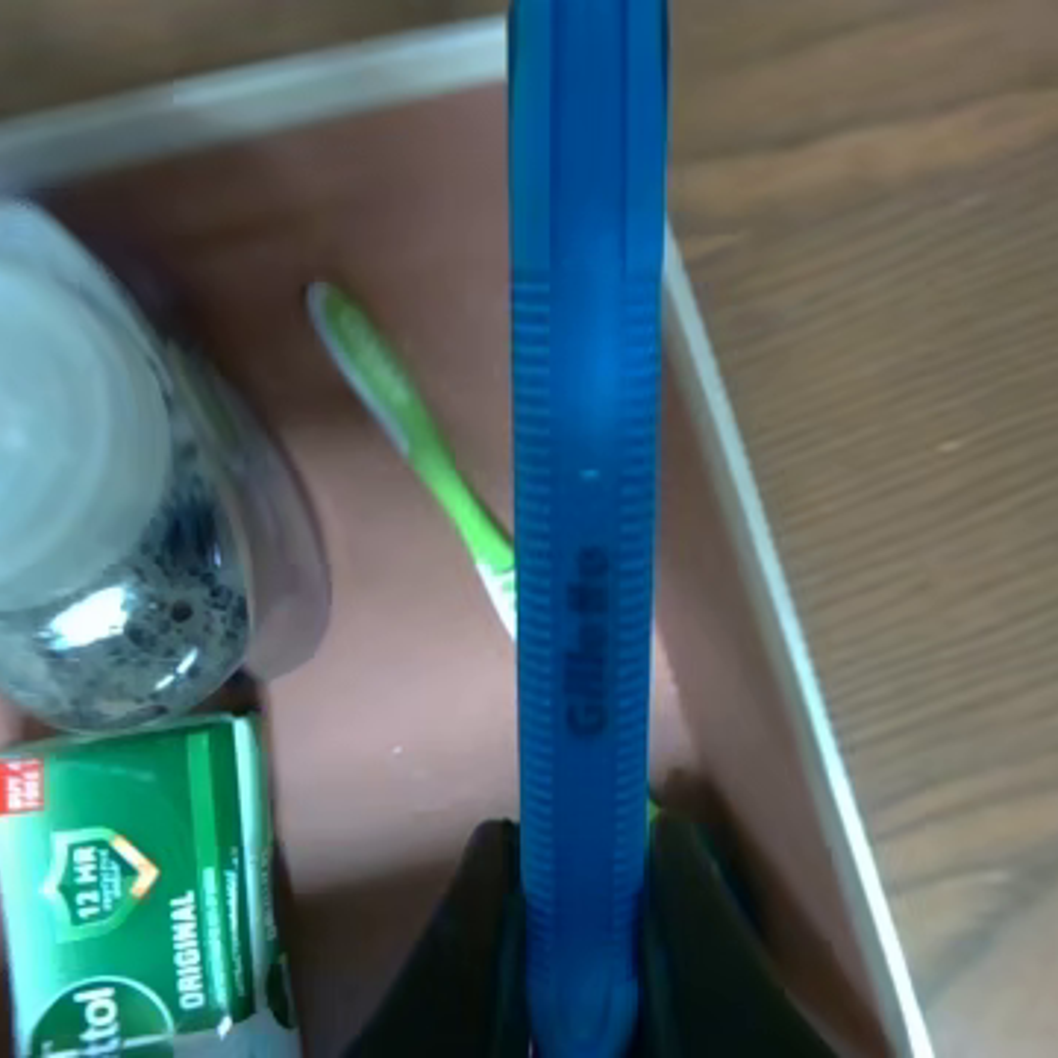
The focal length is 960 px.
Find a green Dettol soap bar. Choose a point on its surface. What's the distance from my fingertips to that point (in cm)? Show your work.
Where the fingertips would meet: at (547, 869), depth ≈ 9.5 cm
Green Dettol soap bar: at (127, 812), depth ≈ 19.4 cm
Forward = object depth - fingertip depth = 19.4 - 9.5 = 9.9 cm
Right of the fingertips ≈ -8.7 cm
Down from the fingertips ≈ 2.4 cm
Straight-line distance = √(forward² + right² + down²) = √(9.9² + (-8.7)² + 2.4²) = 13.4 cm
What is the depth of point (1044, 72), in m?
0.27
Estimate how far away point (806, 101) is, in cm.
25.8
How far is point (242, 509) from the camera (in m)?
0.15
